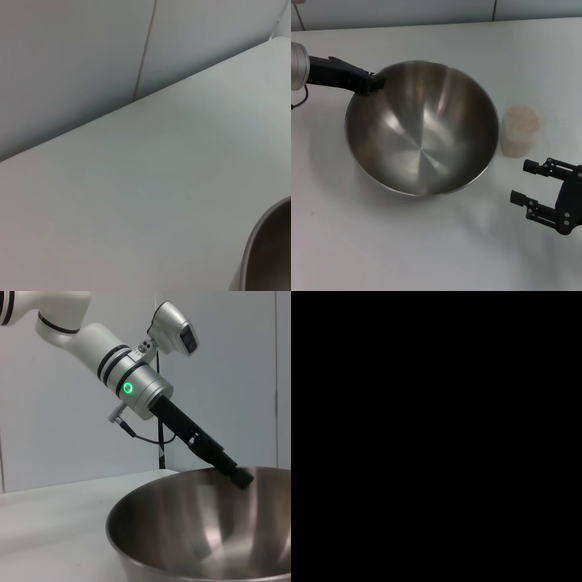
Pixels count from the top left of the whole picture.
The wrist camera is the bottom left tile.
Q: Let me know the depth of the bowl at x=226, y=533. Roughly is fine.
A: 45 centimeters.
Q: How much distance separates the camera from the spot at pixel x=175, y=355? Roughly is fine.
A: 97 centimeters.
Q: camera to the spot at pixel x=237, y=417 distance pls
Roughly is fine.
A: 80 centimeters.
